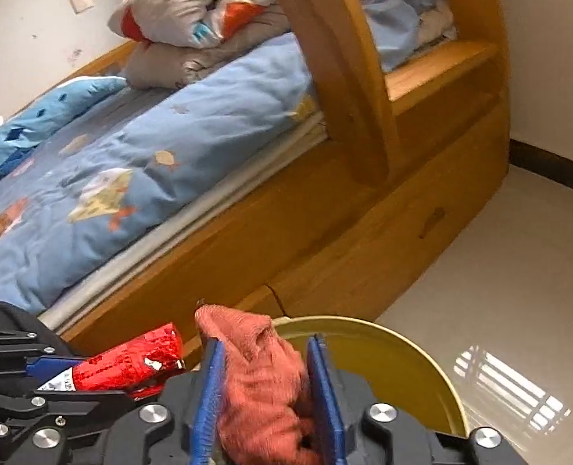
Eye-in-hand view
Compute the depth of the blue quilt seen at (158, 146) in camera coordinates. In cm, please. 44.8cm.
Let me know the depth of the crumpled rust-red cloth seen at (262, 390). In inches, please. Maybe 4.1in.
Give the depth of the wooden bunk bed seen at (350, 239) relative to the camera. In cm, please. Estimated at 49.7cm.
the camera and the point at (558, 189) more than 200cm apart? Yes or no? No.
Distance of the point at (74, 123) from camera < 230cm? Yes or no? Yes.
